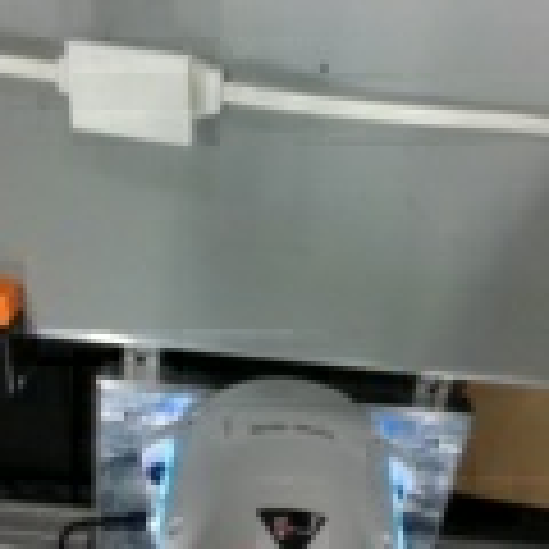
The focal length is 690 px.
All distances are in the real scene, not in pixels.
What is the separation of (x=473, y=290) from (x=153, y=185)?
143mm

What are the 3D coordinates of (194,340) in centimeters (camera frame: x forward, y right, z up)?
(31.5, -4.7, -2.0)

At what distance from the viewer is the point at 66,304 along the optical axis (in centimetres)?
30.6

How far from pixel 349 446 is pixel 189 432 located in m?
0.10

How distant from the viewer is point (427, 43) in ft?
0.84

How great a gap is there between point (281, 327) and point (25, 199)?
0.12m

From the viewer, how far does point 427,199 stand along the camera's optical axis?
28.3cm

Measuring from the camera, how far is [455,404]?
0.48 meters

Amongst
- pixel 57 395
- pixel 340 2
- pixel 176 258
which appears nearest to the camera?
pixel 340 2

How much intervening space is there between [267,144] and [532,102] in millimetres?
102

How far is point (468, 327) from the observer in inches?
12.23

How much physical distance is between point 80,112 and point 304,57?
83mm

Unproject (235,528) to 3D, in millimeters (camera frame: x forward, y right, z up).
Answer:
(362, -32, -121)

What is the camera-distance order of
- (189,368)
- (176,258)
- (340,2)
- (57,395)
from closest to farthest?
(340,2) < (176,258) < (189,368) < (57,395)

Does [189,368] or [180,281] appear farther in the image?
[189,368]

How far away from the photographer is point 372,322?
310 millimetres

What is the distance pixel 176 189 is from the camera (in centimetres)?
28.1

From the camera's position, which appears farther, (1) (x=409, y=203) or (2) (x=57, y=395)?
(2) (x=57, y=395)

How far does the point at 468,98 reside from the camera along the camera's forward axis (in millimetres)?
264

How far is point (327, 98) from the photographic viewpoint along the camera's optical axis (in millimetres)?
259

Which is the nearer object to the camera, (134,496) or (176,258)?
(176,258)

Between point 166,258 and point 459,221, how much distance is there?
0.12 m

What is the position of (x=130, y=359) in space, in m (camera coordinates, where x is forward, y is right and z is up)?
(0.464, -0.111, -0.042)
